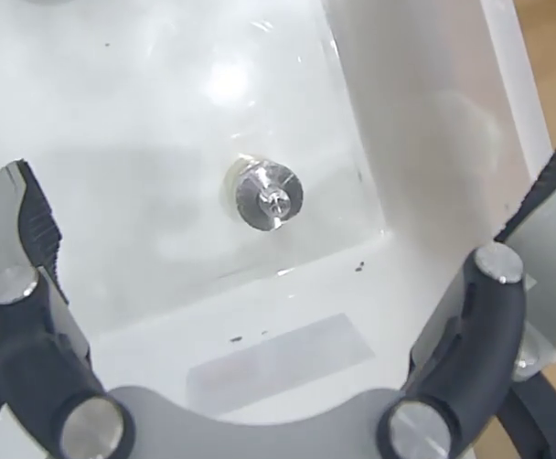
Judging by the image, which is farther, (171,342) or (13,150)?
(171,342)

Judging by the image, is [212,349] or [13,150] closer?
[13,150]

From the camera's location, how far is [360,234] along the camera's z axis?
0.220 meters

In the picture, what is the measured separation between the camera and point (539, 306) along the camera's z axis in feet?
0.295

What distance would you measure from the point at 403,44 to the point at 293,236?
102 millimetres

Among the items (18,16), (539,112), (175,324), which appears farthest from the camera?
(175,324)

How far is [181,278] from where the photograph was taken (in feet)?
0.687

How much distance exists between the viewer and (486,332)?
7.9 centimetres

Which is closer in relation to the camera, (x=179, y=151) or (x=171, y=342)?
(x=179, y=151)

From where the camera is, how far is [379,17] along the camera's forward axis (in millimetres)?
159

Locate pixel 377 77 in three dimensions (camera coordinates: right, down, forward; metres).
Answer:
(0.042, -0.065, 0.180)

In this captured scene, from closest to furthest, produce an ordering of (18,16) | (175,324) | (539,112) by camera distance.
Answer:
(539,112) < (18,16) < (175,324)

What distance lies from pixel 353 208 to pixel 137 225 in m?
0.101

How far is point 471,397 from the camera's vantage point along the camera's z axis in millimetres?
73

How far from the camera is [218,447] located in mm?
63

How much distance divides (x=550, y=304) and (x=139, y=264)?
0.540 feet

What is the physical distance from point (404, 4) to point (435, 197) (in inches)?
2.96

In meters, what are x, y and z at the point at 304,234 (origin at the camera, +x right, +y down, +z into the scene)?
(0.011, 0.002, 0.215)

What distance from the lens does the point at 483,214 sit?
0.147 m

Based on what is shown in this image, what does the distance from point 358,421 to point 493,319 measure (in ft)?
0.103

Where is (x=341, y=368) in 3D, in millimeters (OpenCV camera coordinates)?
(30, 67, 233)

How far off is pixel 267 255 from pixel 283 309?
0.090 feet

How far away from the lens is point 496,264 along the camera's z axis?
8.6cm
